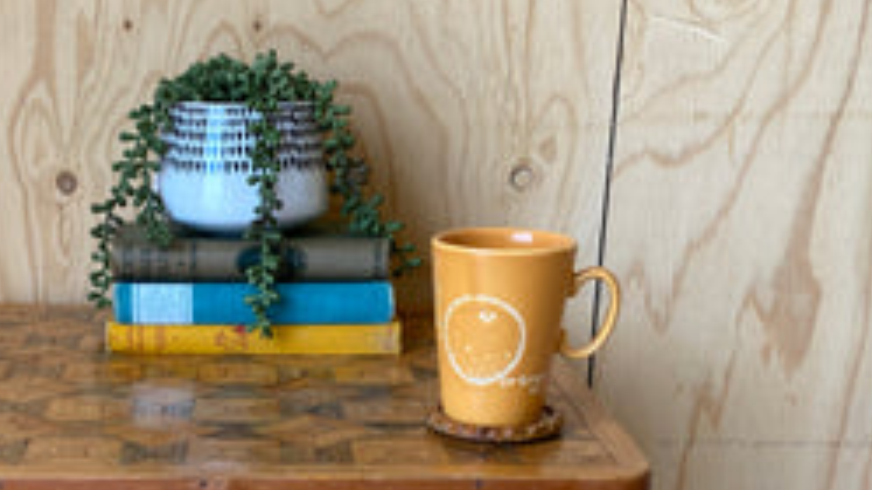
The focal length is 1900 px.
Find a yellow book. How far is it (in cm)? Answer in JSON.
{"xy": [253, 337], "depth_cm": 127.6}
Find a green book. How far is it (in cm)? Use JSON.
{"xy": [243, 250], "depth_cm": 126.6}
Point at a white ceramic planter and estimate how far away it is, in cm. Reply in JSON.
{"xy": [225, 169], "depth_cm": 126.3}
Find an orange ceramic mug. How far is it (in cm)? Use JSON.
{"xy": [506, 320], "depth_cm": 107.3}
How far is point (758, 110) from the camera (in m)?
1.43
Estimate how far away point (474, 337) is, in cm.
108.5
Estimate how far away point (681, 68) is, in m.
1.42
